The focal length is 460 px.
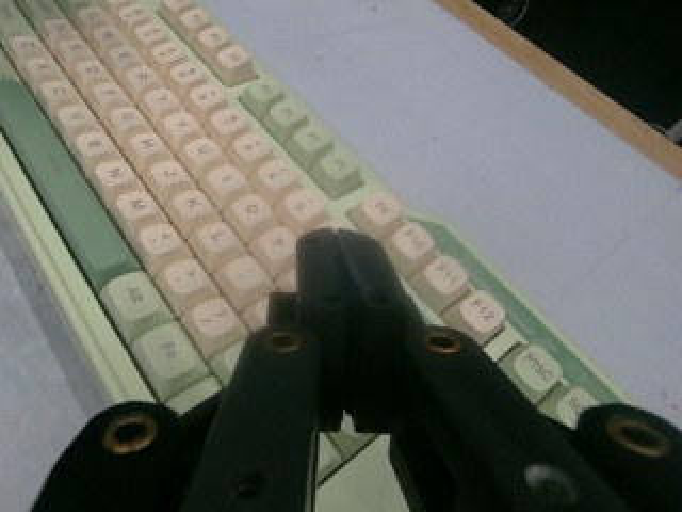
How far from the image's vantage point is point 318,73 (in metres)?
0.314

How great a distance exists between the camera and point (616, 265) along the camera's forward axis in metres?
0.280

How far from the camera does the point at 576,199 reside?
30.8 cm

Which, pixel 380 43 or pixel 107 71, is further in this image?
pixel 380 43

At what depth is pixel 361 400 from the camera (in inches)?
3.18

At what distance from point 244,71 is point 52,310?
14.5 cm

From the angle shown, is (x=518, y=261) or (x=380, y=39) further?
(x=380, y=39)

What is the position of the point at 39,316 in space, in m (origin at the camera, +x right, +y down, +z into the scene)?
(-0.115, 0.023, 0.165)

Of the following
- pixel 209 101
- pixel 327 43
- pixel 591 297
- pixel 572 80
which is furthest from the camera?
pixel 572 80

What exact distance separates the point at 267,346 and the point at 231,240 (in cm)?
11.0

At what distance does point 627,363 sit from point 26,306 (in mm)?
270

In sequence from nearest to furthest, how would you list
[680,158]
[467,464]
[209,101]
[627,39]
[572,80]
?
[467,464]
[209,101]
[680,158]
[572,80]
[627,39]

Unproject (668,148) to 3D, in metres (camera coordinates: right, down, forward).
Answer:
(0.277, -0.092, 0.420)

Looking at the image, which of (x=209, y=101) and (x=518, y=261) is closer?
(x=209, y=101)

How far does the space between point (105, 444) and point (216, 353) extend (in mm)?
96

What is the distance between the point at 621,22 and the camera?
1.500 metres

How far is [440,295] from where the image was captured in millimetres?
180

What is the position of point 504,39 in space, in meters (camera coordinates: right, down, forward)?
(0.155, -0.208, 0.460)

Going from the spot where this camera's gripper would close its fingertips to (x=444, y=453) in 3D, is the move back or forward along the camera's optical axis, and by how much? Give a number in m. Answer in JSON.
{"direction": "back", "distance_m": 0.052}

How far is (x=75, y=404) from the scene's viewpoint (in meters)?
0.152

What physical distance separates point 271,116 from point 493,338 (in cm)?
13.6

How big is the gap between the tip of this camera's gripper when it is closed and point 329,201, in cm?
9.6

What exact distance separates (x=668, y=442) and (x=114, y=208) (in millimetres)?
174

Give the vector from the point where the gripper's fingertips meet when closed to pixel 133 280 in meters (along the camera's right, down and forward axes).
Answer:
(-0.070, 0.002, 0.042)

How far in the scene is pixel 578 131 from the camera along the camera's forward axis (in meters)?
0.361

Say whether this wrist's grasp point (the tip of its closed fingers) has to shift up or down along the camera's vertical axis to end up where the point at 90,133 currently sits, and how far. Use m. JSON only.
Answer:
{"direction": "up", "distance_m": 0.058}

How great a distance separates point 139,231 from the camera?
0.551ft
